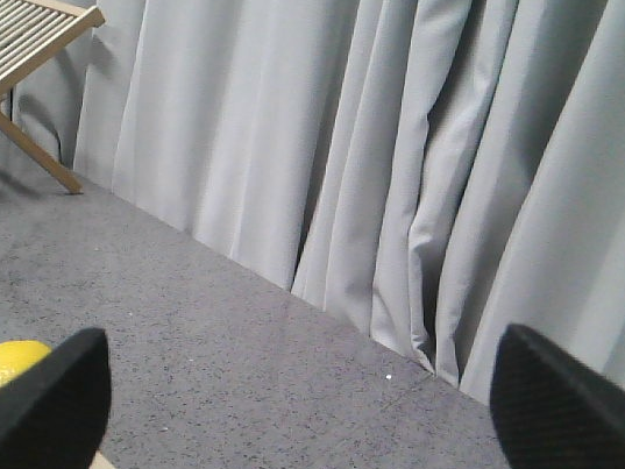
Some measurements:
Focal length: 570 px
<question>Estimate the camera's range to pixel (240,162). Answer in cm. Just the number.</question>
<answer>75.7</answer>
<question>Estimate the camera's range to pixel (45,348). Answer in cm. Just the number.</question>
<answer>37.6</answer>
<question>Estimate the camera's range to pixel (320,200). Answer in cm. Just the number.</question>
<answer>66.0</answer>
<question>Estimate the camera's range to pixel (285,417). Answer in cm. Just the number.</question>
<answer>48.5</answer>
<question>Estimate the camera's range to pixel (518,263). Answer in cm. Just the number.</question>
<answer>52.2</answer>
